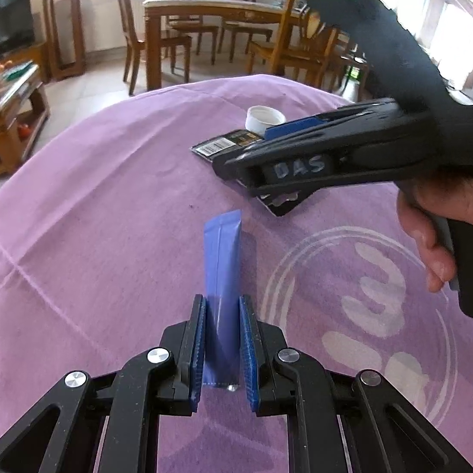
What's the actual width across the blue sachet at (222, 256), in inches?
roughly 0.6 in
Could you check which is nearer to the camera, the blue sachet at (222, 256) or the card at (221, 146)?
the blue sachet
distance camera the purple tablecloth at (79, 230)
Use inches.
roughly 6.4 in
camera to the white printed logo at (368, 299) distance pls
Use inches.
roughly 5.9 in
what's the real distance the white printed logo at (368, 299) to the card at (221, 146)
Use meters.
roughly 0.165 m
